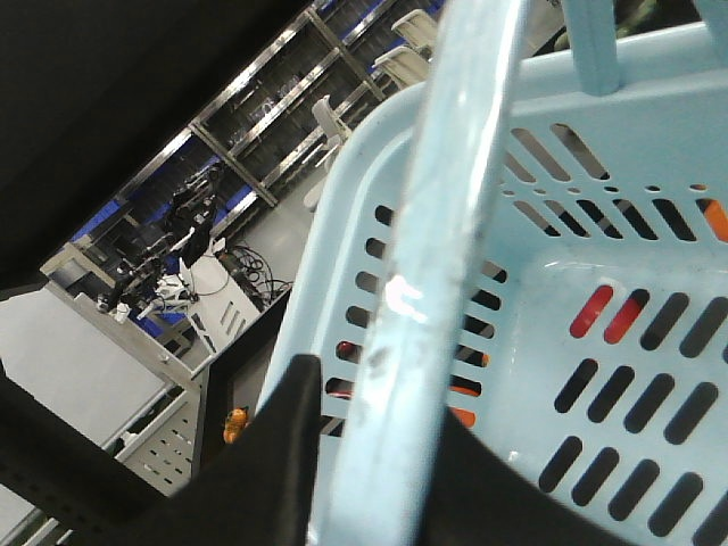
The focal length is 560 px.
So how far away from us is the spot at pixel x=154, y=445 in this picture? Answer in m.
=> 1.417
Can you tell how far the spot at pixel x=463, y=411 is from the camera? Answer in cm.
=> 31.9
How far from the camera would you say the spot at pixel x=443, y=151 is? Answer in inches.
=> 3.6
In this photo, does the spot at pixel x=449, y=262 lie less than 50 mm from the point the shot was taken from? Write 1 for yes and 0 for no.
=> 0
